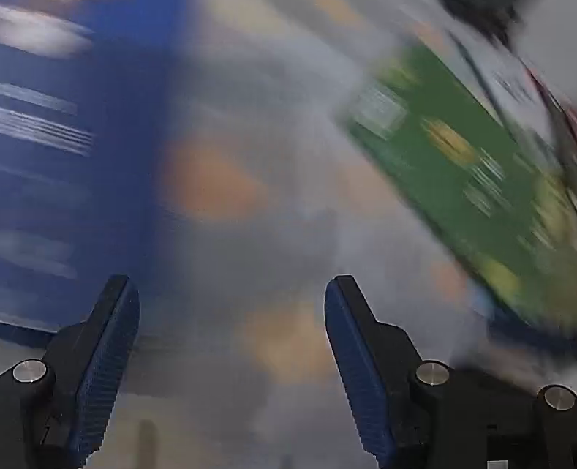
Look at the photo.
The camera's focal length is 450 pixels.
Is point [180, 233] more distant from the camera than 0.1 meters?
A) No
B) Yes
B)
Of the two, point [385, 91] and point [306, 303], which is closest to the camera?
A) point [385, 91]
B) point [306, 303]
B)
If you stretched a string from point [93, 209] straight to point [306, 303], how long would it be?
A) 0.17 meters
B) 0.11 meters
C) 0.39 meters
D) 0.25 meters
B)
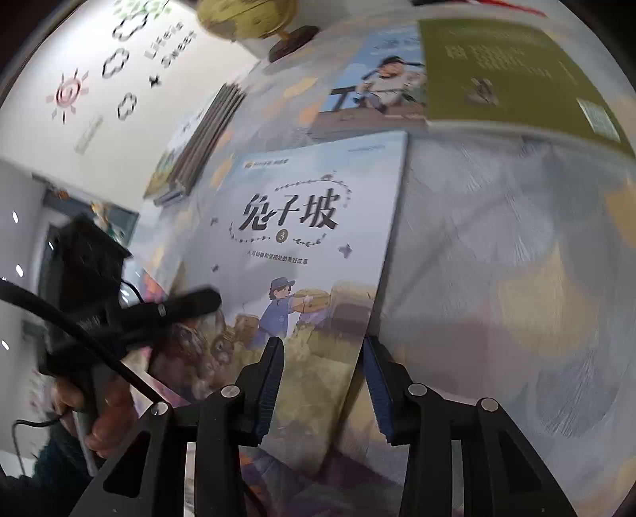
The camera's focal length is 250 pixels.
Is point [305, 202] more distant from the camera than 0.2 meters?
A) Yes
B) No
B)
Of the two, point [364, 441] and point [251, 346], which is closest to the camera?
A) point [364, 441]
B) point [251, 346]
A)
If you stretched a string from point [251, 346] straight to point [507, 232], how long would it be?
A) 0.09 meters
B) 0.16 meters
B)
